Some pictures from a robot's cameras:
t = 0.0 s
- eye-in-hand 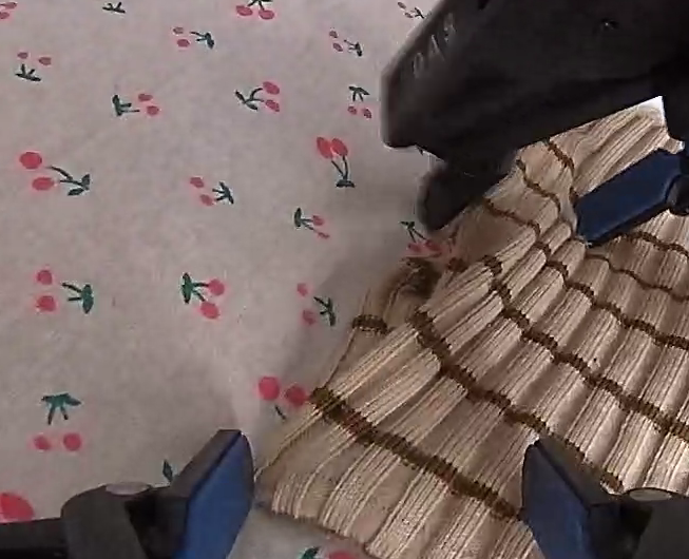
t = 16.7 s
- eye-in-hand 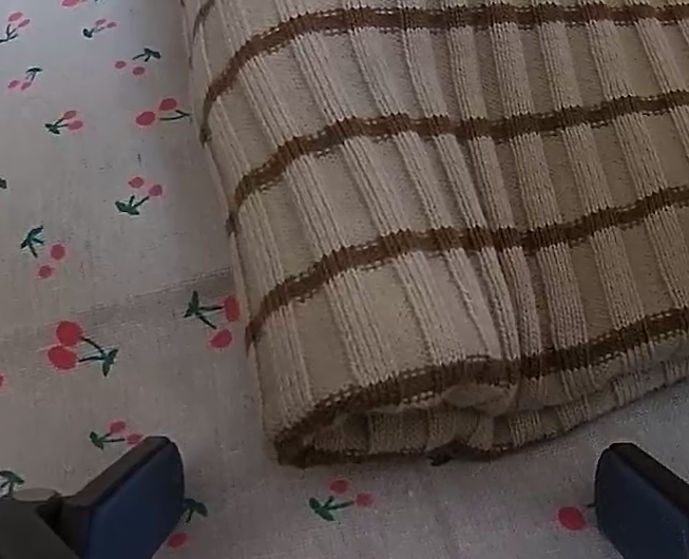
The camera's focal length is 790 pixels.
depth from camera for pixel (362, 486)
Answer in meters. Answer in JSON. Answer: {"estimate_m": 0.152}
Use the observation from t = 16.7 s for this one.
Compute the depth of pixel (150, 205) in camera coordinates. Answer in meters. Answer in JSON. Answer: {"estimate_m": 0.200}
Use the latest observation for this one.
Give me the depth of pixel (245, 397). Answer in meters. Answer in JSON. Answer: {"estimate_m": 0.166}
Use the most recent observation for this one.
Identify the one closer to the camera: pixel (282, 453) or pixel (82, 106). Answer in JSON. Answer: {"estimate": "pixel (282, 453)"}
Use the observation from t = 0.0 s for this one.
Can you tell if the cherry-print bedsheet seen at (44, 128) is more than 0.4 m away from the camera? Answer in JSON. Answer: {"estimate": false}
